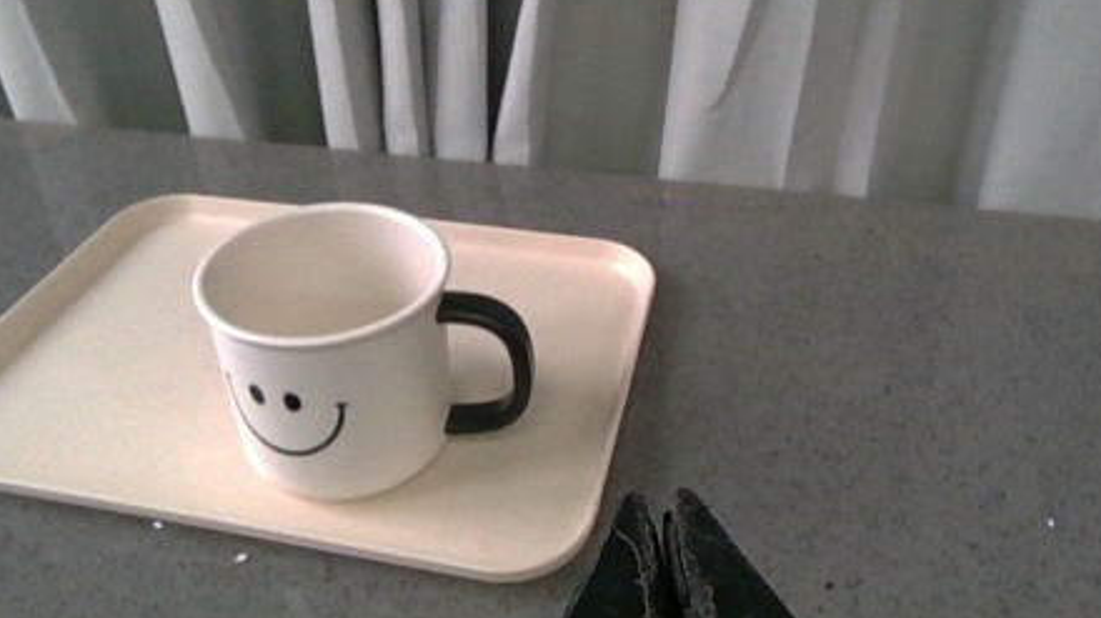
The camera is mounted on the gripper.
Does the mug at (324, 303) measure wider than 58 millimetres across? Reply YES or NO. YES
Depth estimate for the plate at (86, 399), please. 445 millimetres
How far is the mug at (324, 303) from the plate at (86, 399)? 121 millimetres
